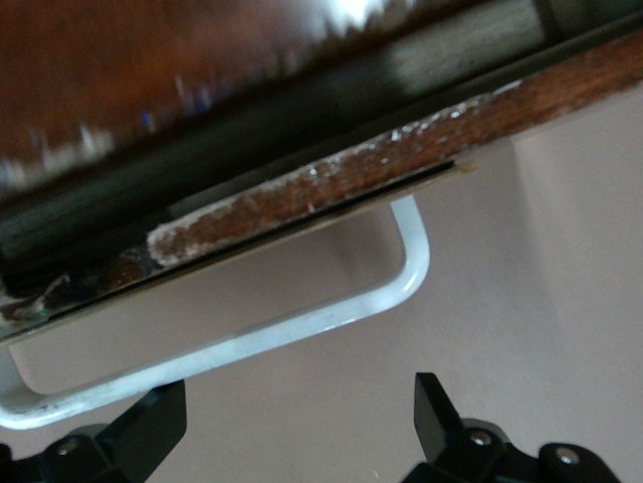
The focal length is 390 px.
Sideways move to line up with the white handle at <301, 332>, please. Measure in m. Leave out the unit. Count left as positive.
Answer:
-0.002
